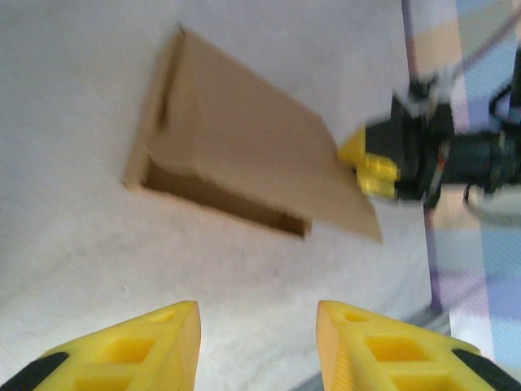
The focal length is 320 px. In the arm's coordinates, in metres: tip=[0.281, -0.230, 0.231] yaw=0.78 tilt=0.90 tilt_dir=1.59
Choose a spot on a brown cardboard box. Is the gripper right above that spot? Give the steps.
Brown cardboard box: pixel (225, 142)
Spot straight below the gripper: (82, 272)
Error right in the picture ≈ 0.053 m
Error up in the picture ≈ 0.087 m
Picture right, in the arm's axes = (cos(yaw), sin(yaw)) = (cos(0.78), sin(0.78)) = (0.711, 0.703)
Picture up, in the arm's axes = (-sin(yaw), cos(yaw)) = (-0.703, 0.711)
Move = error right * picture right + error up * picture up = 0.053 * (0.711, 0.703) + 0.087 * (-0.703, 0.711) = (-0.023, 0.099) m
Target = tip + move = (0.281, -0.230) + (-0.023, 0.099) = (0.258, -0.131) m
Length of the move = sqrt((-0.023)^2 + 0.099^2) = 0.102 m
Lined up (within 0.02 m)? 0.102 >= 0.02, so no
